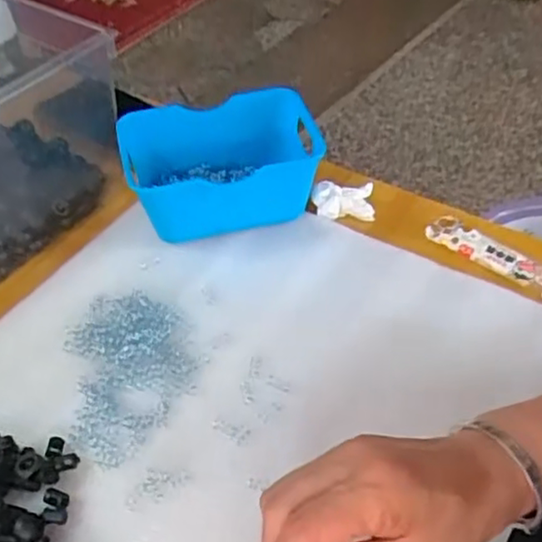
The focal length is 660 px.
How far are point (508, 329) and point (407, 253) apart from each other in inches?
3.86

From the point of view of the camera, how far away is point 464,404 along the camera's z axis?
43.0cm

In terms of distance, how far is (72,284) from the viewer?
1.656ft

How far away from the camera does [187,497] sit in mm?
379

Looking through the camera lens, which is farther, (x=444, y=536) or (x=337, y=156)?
(x=337, y=156)

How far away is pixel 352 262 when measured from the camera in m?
0.522

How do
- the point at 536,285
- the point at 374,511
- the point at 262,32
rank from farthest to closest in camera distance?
the point at 262,32 > the point at 536,285 > the point at 374,511

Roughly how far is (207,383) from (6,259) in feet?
0.664

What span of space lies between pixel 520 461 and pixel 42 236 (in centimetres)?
40.4

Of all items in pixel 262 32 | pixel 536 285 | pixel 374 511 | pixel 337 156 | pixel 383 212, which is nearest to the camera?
pixel 374 511

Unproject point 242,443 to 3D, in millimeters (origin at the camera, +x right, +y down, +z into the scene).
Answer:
(-18, 109, 404)

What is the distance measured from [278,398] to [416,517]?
0.169m

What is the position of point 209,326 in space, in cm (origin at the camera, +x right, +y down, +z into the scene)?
(-4.4, 4.1, 47.5)

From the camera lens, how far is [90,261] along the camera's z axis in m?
0.526

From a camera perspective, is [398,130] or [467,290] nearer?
[467,290]

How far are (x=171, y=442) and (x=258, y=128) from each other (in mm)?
277

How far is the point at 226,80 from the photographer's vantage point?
5.210ft

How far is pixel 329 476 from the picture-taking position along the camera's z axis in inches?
11.15

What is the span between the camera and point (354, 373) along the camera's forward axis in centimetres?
45.2

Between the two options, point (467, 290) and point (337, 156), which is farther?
point (337, 156)

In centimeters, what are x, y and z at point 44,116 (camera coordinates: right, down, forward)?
(-21.1, -14.2, 62.9)

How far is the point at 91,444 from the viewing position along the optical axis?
40.6 centimetres

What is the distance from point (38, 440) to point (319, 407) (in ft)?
0.595
